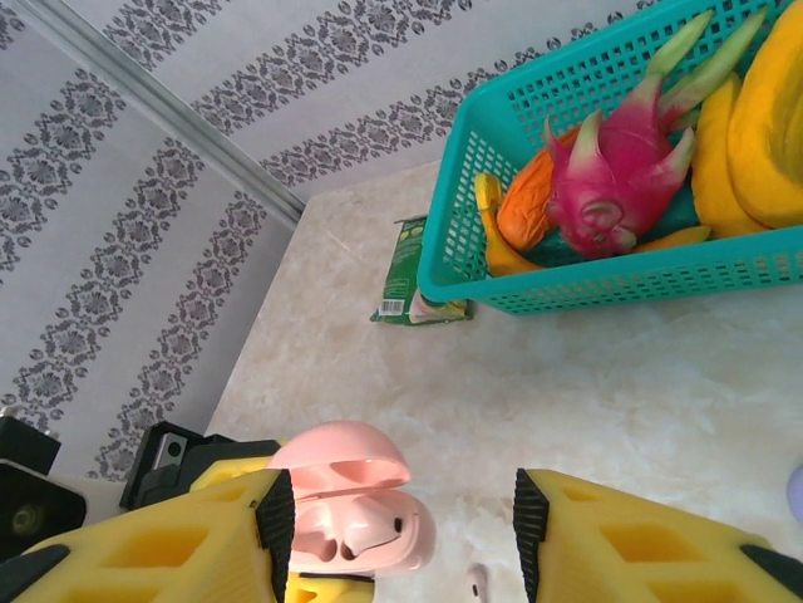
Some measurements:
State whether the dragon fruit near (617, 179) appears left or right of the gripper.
right

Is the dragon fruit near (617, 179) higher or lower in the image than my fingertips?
higher

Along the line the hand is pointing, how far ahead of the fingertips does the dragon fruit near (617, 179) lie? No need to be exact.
31 cm

